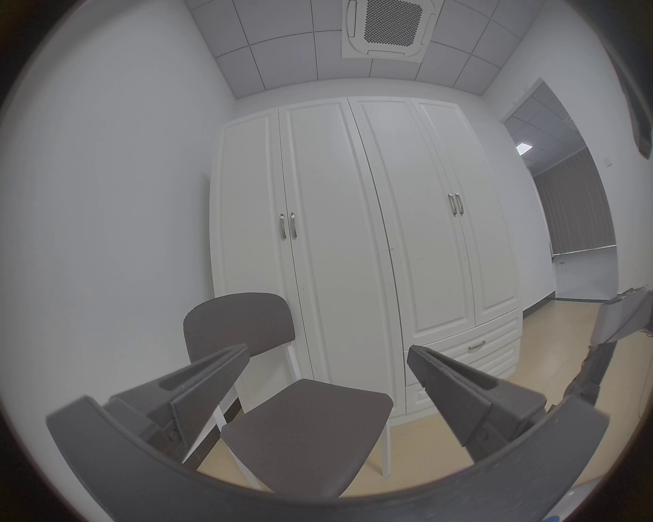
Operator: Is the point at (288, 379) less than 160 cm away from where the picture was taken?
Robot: Yes.
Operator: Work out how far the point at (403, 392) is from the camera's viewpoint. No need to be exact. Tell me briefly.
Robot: 66 cm or so.
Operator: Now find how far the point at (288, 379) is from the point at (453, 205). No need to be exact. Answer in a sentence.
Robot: I'd say 111 cm.
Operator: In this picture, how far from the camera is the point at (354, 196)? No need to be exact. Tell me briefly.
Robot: About 74 cm.
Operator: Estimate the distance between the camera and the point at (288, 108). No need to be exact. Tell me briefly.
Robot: 79 cm or so.
